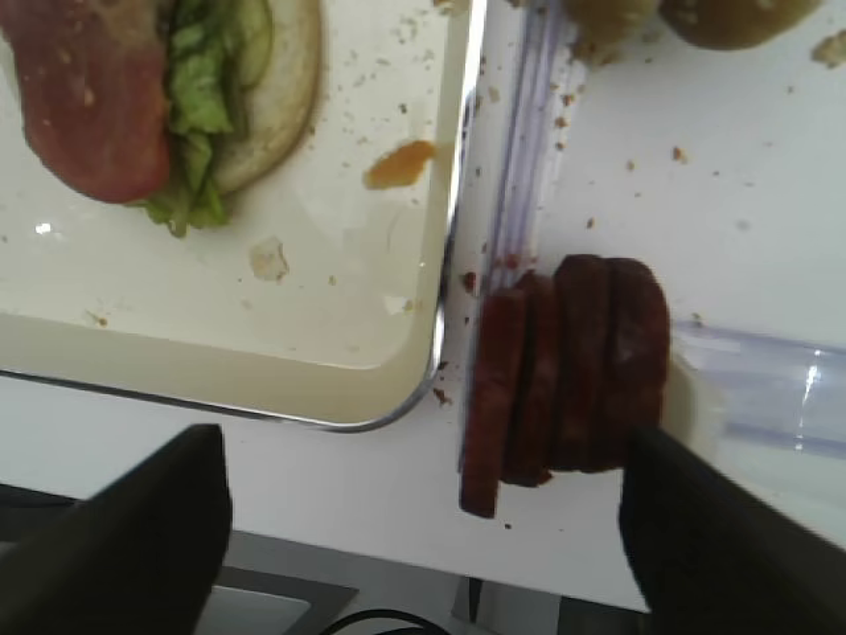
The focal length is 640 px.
Seen from the wrist camera, the meat patty seen at column 497, row 351 is offset from the fingertips by 16 millimetres to the right.
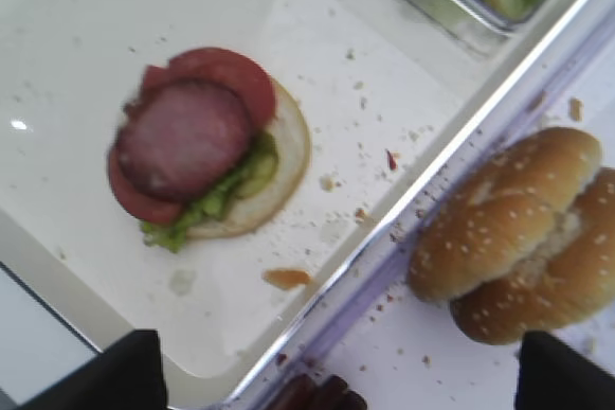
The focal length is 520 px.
Seen from the wrist camera, the meat patty seen at column 186, row 132 is offset from the fingertips by 65 millimetres to the left.
